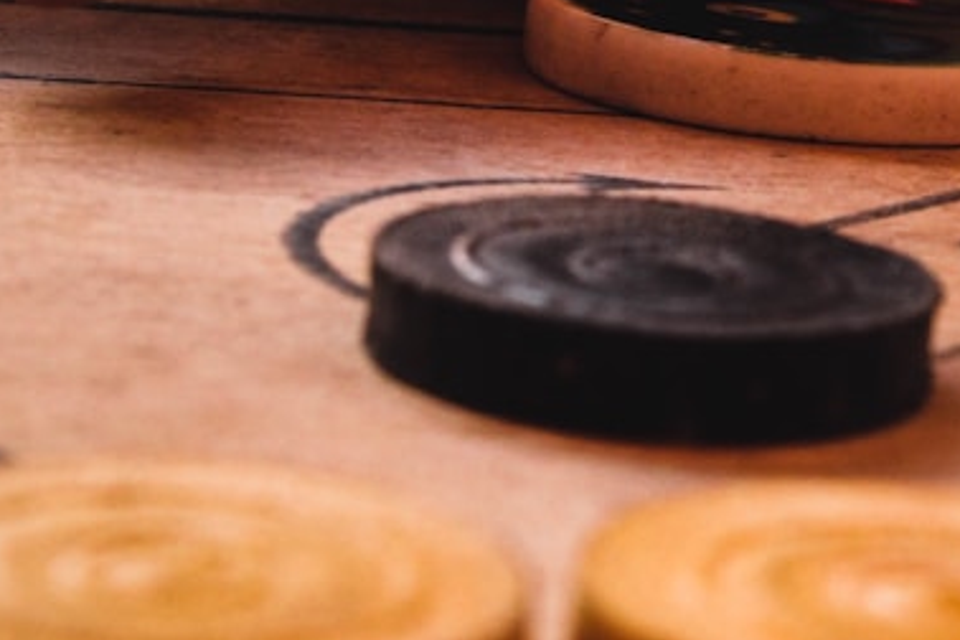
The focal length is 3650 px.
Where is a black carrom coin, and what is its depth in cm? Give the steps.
Location: (651, 318)
Endpoints: (372, 293), (925, 344)
Apparent size = sqrt((925 - 372)^2 + (344 - 293)^2) = 555 px
Actual size ≈ 3.0 cm
Distance from the camera = focal length * actual size / apparent size = 3650 * 3.0 / 555 = 19.7 cm
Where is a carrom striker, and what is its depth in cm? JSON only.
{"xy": [811, 52], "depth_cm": 25.9}
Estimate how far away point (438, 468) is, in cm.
18.7
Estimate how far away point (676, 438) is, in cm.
19.2
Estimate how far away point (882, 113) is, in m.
0.26
